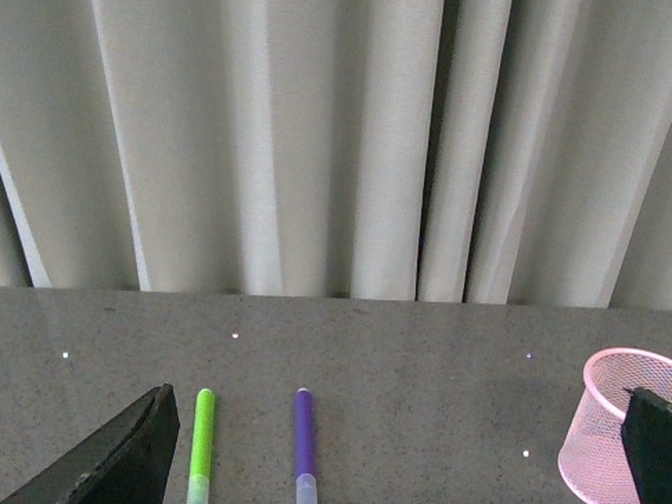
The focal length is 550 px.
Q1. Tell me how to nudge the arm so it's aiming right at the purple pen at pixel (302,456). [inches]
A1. 1.7 in to the left and 10.4 in down.

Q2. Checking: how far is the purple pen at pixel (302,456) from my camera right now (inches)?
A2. About 17.3 in.

